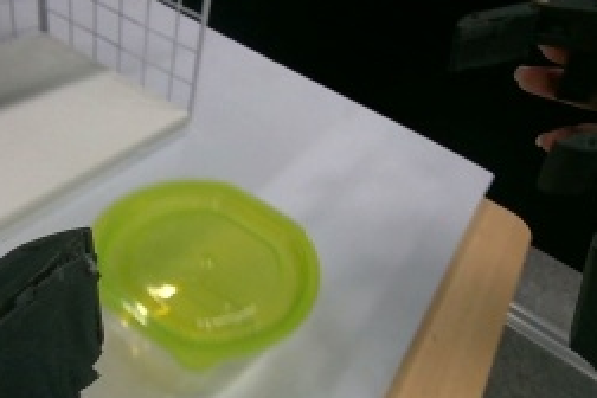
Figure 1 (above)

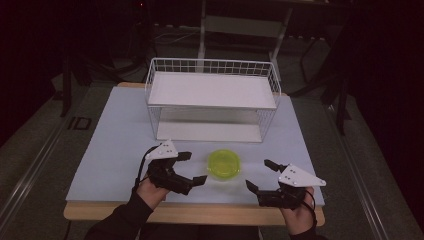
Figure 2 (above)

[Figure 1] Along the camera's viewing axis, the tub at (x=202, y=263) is 0.237 m out.
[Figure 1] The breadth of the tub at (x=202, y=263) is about 0.103 m.
